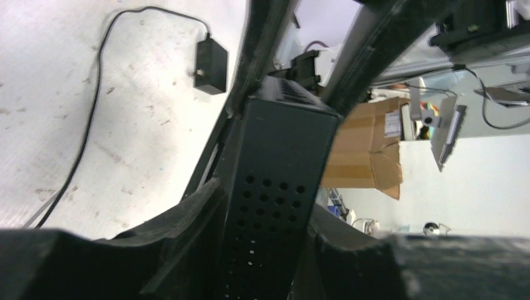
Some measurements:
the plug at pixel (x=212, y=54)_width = 0.050 meters
